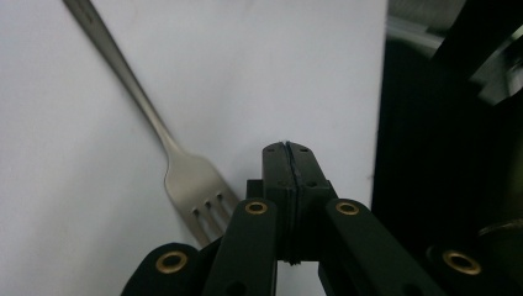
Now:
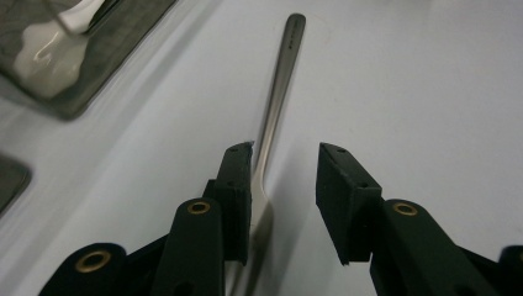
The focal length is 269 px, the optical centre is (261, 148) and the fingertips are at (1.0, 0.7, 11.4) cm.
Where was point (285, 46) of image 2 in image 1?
[82, 18]
